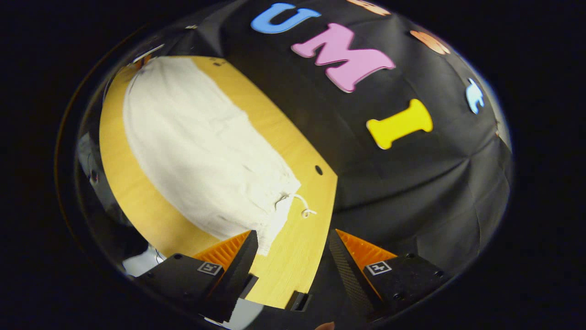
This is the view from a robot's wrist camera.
> Estimate depth: point (x=370, y=147). In centimetres, please. Just the number.
62.1
> Estimate depth: point (x=188, y=121). In centimetres, please. Just the number.
26.9
> Estimate depth: point (x=319, y=240). In centimetres, please. Just the number.
39.7
> Estimate depth: point (x=329, y=198). In centimetres, please. Just the number.
59.6
> Estimate depth: point (x=199, y=90). In centimetres, please. Just the number.
34.8
